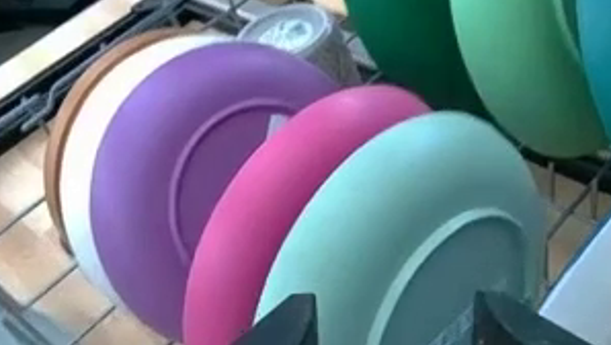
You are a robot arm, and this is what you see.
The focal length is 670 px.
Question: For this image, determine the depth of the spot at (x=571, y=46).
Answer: 385mm

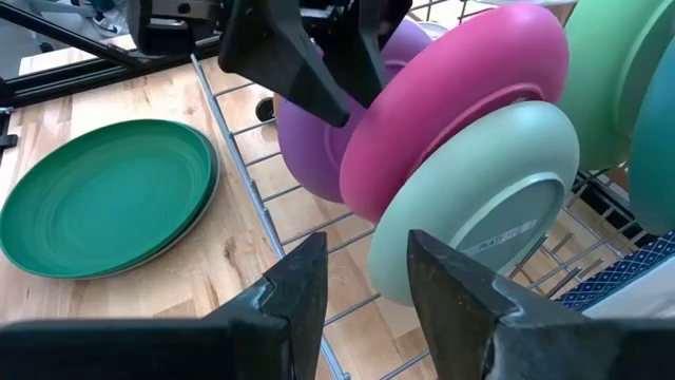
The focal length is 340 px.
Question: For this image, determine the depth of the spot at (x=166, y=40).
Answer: 181mm

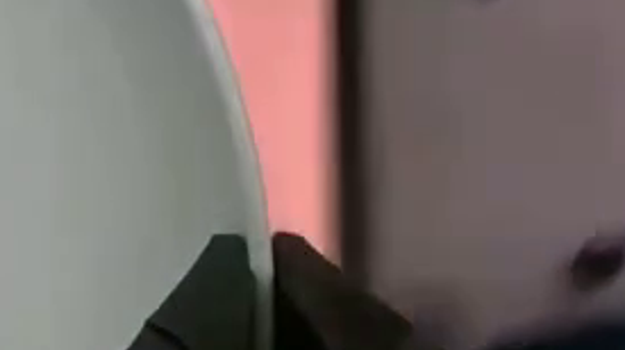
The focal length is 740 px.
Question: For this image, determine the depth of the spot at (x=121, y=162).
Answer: 118mm

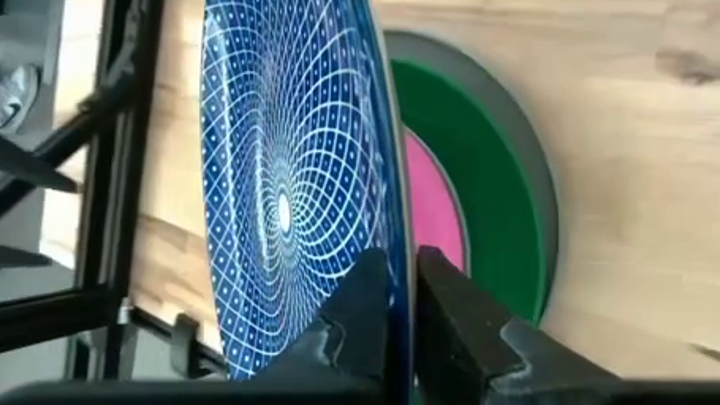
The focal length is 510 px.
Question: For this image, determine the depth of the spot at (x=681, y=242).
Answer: 272mm

